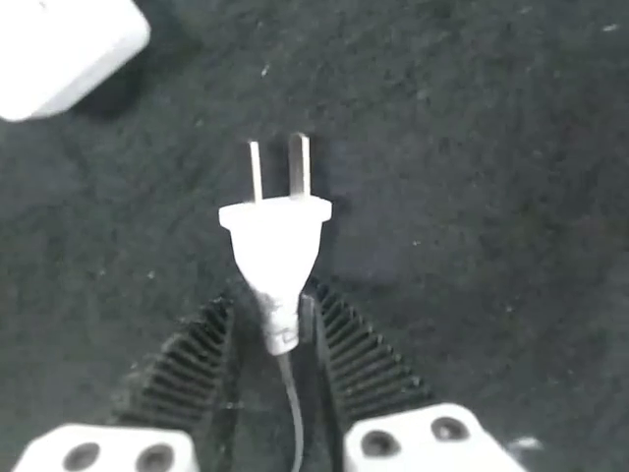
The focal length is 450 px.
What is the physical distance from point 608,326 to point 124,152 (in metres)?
0.138

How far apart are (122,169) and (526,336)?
0.383 ft

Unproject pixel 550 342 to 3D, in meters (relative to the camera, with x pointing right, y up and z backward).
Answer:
(0.069, -0.032, -0.129)

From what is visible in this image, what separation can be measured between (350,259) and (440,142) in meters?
0.036

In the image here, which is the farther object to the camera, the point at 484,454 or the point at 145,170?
the point at 145,170

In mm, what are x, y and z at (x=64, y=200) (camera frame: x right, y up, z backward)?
(-58, 7, -106)

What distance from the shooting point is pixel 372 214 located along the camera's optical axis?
0.112 m

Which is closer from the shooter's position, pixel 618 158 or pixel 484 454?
pixel 484 454

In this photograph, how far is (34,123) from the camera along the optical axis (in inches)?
3.93

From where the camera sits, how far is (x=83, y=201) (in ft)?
0.350

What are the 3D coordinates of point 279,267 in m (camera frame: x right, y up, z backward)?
(-0.007, -0.009, -0.105)

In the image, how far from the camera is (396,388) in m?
0.087

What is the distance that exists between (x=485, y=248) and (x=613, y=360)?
58mm

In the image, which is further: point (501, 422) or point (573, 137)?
point (501, 422)

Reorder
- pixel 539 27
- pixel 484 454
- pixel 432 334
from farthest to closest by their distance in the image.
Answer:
pixel 432 334, pixel 539 27, pixel 484 454

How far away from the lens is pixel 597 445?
14.4cm

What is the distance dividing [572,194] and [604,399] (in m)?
0.071

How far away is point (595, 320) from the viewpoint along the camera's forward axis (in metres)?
0.127

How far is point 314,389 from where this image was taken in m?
0.131

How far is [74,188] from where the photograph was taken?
10.5cm

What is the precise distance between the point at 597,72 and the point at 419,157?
4.4cm

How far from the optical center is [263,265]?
10.5 centimetres

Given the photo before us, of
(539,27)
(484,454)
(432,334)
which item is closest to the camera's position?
(484,454)
